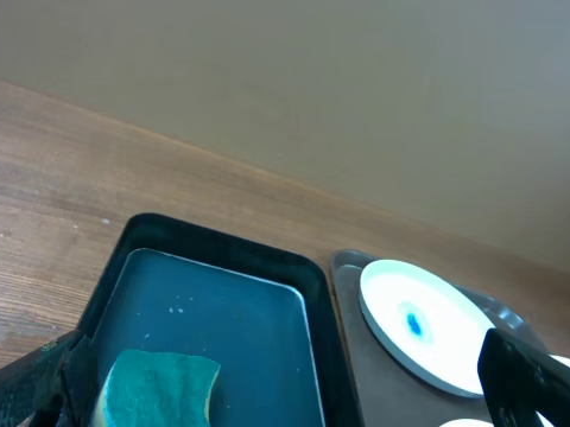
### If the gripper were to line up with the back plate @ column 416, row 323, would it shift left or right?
Right

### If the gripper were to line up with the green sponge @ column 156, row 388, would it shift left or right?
Left

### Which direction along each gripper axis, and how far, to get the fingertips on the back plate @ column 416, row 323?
Right 14.6 cm, down 23.3 cm and forward 27.0 cm

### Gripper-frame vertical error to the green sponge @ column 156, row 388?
Down 12.1 cm

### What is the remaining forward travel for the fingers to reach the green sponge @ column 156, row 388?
About 8.8 cm

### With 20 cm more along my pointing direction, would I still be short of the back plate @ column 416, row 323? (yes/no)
Yes

